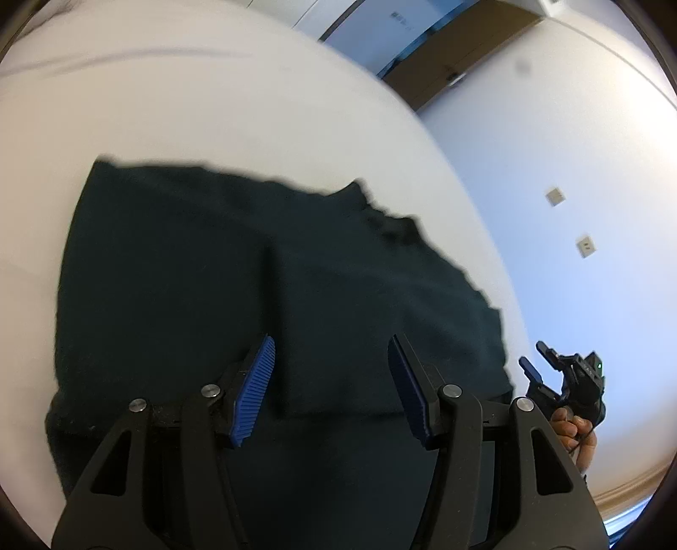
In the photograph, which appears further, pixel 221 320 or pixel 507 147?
pixel 507 147

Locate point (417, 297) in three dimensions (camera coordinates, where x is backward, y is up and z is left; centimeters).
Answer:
(-22.2, -2.0, -7.6)

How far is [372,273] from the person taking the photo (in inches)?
7.60

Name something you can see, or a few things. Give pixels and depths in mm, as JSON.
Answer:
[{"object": "folded panel", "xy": [360, 322], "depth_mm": 163}, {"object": "white bed", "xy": [212, 106], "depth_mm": 198}]

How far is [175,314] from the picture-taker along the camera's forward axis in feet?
0.342

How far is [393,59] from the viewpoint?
8.060 ft

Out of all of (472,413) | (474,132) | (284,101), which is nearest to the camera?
(472,413)

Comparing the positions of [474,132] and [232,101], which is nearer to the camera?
[232,101]

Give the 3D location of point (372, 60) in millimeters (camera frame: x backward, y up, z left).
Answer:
(-2456, 2702, -516)

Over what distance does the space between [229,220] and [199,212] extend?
0.018 m

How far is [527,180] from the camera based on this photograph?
1.161 meters

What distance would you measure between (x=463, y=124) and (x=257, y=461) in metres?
2.198

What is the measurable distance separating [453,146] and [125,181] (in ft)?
6.768

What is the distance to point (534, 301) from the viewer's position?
1067 millimetres

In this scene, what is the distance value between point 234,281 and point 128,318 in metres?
0.058

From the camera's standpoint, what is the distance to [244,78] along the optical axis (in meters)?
0.262

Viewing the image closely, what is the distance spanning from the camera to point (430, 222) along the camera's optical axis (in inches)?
14.62

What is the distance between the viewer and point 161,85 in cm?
16.8
